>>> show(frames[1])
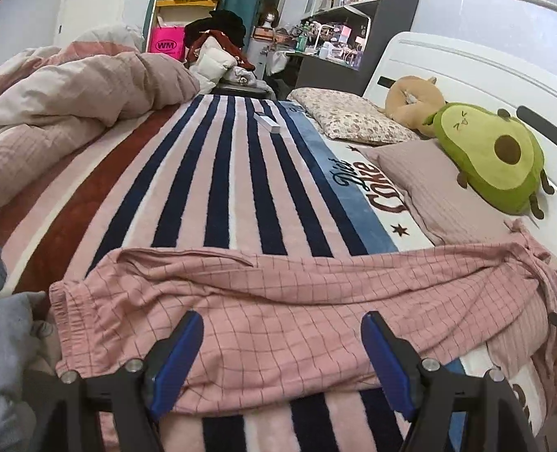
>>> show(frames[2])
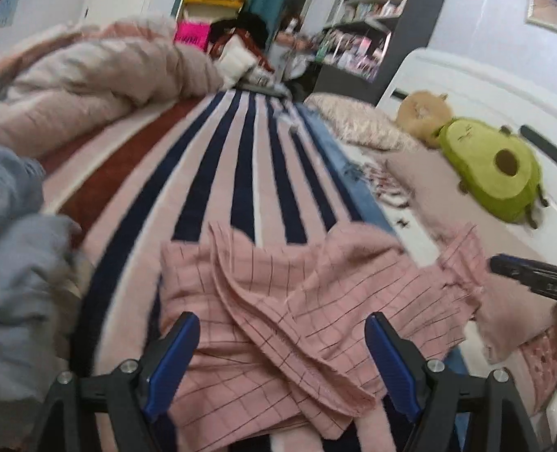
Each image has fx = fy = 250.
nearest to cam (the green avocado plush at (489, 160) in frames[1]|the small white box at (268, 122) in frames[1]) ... The green avocado plush.
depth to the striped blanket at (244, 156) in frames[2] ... 0.51 m.
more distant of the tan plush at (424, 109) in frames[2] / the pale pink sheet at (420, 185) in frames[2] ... The tan plush.
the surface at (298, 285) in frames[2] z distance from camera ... 0.21 m.
